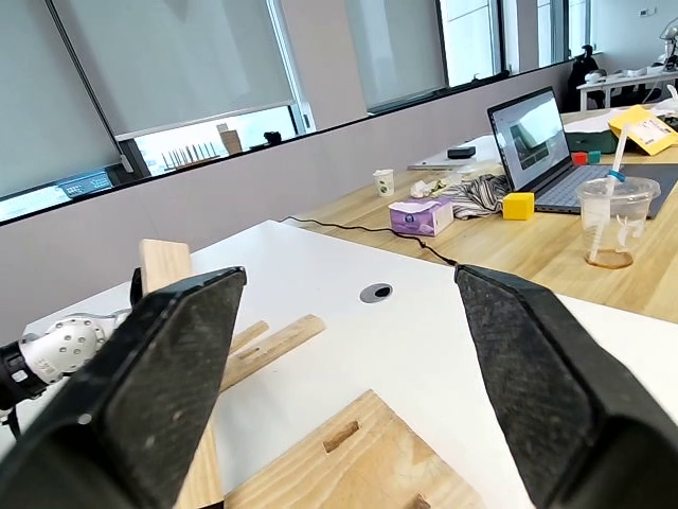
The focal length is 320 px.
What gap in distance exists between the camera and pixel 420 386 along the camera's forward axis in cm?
36.0

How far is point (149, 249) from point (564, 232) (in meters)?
0.672

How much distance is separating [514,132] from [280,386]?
0.759m

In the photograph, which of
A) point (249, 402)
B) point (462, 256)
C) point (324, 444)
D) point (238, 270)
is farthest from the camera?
point (462, 256)

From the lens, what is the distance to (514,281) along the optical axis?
3.00 inches

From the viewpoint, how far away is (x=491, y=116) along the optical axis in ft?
2.360

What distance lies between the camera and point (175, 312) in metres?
0.066

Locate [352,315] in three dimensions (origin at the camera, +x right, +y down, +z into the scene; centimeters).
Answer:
(1.2, 8.0, 52.4)

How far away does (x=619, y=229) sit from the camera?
467mm

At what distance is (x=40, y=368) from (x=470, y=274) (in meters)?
0.445

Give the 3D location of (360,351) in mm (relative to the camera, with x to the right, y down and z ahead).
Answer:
(22, 117, 440)

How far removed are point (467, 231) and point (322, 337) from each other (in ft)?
1.402

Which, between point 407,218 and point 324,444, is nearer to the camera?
point 324,444

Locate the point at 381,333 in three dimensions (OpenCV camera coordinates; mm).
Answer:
(53, 96, 463)

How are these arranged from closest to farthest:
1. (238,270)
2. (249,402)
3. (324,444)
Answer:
(238,270) < (324,444) < (249,402)

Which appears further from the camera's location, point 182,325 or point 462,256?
point 462,256

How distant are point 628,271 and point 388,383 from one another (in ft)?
1.303

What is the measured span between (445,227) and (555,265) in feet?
0.905

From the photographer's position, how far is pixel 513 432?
0.070 m

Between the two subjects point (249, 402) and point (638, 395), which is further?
point (249, 402)

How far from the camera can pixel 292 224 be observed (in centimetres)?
115.1

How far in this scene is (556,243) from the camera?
0.581m

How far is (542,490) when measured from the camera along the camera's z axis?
0.062 metres
